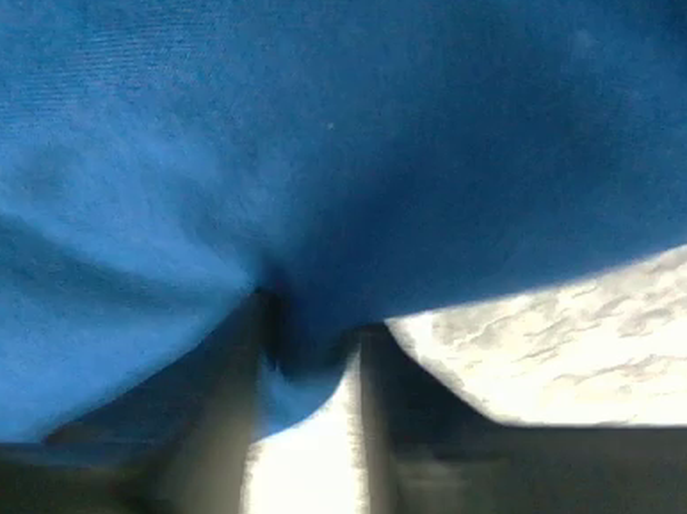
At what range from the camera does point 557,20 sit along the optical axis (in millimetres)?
104

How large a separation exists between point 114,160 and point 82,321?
0.040m

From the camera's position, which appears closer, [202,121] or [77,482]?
[77,482]

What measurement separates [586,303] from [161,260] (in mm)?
87

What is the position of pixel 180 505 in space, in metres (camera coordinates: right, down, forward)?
(-0.014, 0.021, 0.061)

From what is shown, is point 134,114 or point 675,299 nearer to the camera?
point 134,114

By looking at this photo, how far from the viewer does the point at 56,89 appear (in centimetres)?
10.9

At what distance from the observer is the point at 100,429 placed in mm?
77

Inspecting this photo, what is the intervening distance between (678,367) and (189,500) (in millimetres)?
126

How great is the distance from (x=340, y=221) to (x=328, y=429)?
7.6 cm

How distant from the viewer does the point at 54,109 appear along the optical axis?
4.37 inches

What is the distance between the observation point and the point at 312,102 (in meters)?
0.113

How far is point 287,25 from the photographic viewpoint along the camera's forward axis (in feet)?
0.349

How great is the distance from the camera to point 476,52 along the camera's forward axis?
10.8 centimetres

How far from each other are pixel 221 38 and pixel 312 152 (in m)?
0.024

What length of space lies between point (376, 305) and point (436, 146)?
0.036 metres

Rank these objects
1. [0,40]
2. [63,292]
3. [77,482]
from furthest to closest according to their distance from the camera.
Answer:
[63,292] → [0,40] → [77,482]

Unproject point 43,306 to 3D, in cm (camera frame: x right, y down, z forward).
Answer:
(-6.0, 1.0, 14.0)

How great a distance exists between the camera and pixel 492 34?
10.6cm

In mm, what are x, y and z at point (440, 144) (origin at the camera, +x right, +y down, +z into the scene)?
(16, -19, 116)

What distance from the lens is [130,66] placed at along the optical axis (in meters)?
0.109

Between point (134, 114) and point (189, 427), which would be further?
point (134, 114)

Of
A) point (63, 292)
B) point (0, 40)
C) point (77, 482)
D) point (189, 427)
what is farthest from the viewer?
point (63, 292)
